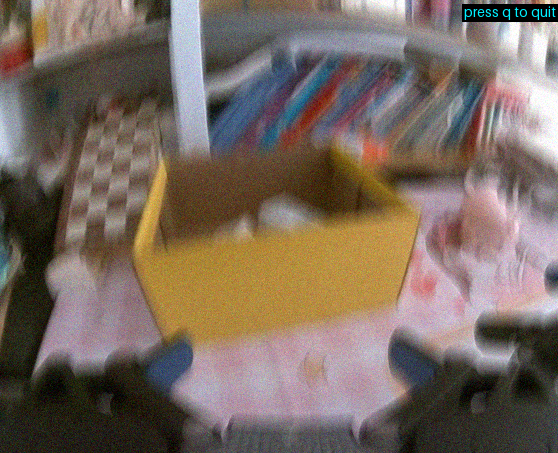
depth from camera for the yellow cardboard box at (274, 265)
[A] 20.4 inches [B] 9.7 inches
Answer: B
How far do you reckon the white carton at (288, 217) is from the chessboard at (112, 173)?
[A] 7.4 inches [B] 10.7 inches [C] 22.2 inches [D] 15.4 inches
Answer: B
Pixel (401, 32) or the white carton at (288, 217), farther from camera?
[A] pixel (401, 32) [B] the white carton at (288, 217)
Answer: A
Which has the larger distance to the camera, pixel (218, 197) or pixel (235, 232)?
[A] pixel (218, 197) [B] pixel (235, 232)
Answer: A
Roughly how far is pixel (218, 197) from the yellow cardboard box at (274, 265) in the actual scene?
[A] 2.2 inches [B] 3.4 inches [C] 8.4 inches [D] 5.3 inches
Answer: C
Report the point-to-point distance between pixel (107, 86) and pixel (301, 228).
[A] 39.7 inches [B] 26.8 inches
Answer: B
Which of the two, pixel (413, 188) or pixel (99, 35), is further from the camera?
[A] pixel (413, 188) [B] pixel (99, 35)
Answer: A
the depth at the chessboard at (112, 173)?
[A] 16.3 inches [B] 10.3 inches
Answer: A
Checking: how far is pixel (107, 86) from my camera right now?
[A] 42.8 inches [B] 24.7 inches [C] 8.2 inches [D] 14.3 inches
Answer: B
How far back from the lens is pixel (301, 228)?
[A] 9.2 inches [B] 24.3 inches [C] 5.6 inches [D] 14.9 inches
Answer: A
